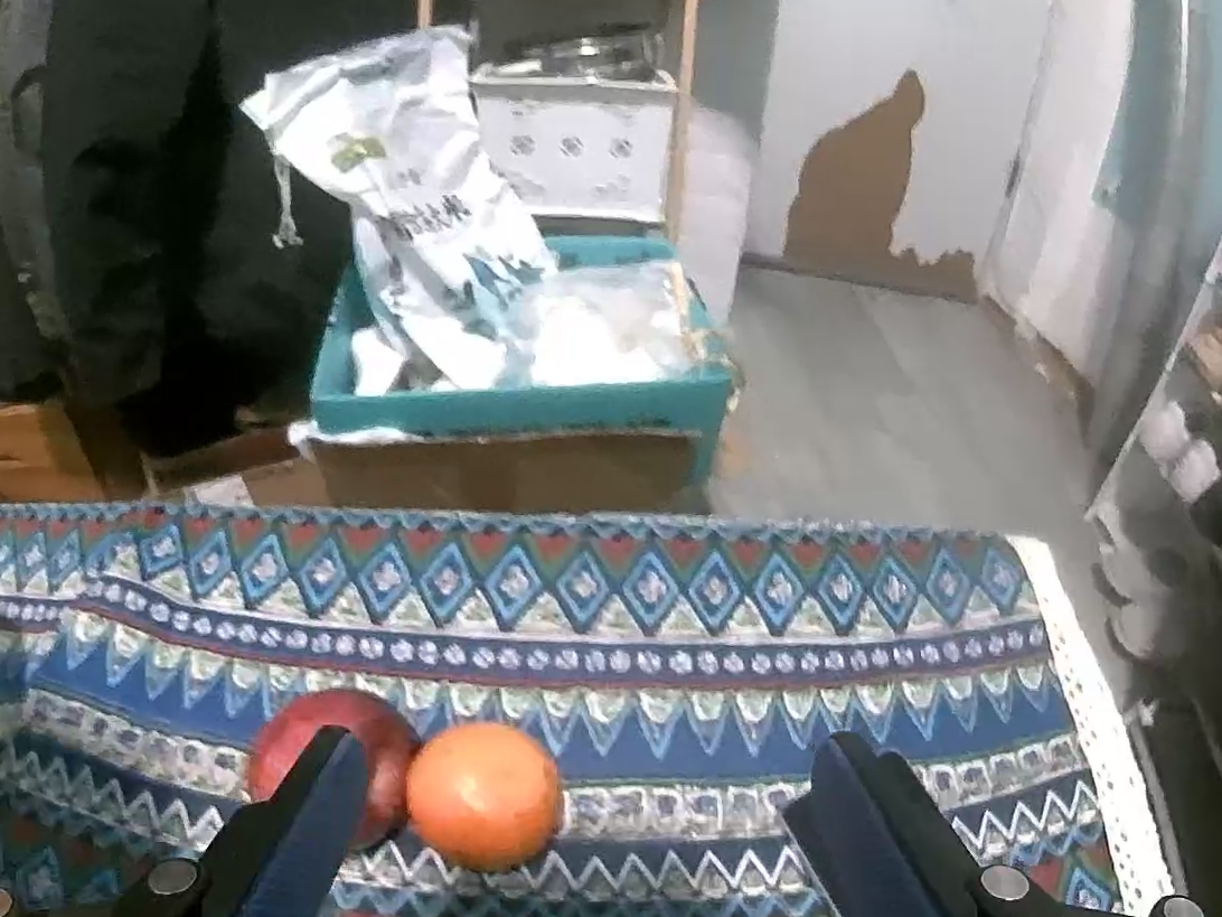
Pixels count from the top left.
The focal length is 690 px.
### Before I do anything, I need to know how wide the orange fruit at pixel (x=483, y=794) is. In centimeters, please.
6.2

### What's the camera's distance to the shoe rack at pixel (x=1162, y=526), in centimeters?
84.7

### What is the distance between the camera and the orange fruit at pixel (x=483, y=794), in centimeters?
25.4

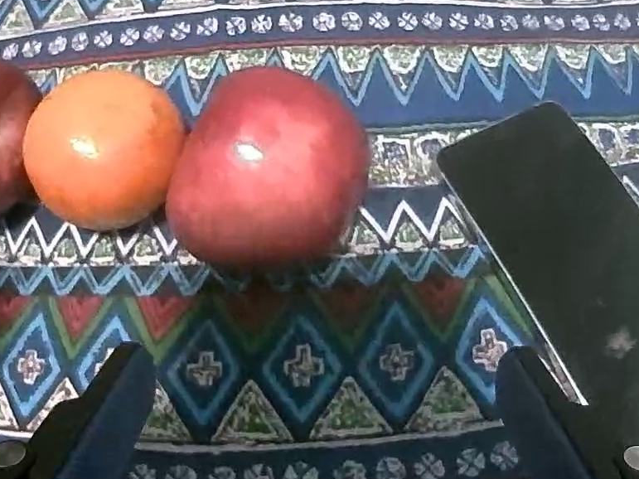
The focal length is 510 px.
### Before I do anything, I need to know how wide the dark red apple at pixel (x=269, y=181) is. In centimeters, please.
5.7

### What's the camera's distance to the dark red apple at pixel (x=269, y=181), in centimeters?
14.5

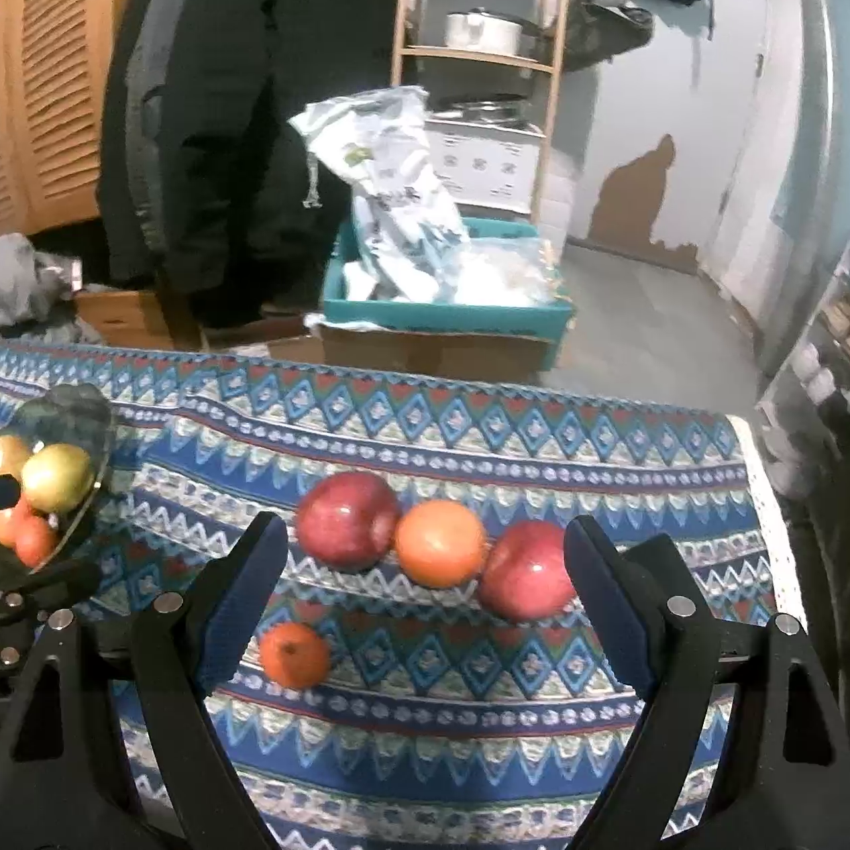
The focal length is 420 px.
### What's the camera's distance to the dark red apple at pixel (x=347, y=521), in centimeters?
24.9

